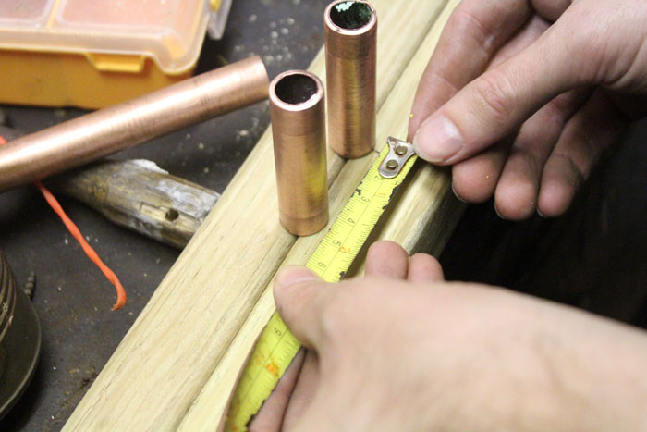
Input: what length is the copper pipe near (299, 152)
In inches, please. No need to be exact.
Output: The estimated length of the copper pipe near (299, 152) is 2 inches.
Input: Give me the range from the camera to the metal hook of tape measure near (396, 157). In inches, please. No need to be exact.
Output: Along the camera's viewing axis, the metal hook of tape measure near (396, 157) is 11 inches out.
